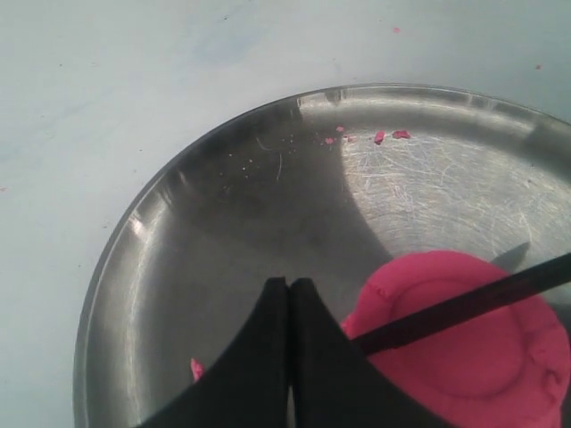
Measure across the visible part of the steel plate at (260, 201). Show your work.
Physical size ~ 24.5 cm
Opposite edges: (83, 311), (559, 121)
Apparent size = sqrt((559 - 83)**2 + (311 - 121)**2) = 513 px
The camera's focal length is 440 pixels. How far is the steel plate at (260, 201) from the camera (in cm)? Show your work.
Distance from the camera = focal length * physical size / apparent size = 440 * 24.5 / 513 = 21.0 cm
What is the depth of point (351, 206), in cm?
21.8
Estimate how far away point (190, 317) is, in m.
0.178
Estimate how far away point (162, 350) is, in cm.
16.8
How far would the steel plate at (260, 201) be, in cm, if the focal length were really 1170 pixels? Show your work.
Distance from the camera = focal length * physical size / apparent size = 1170 * 24.5 / 513 = 55.9 cm
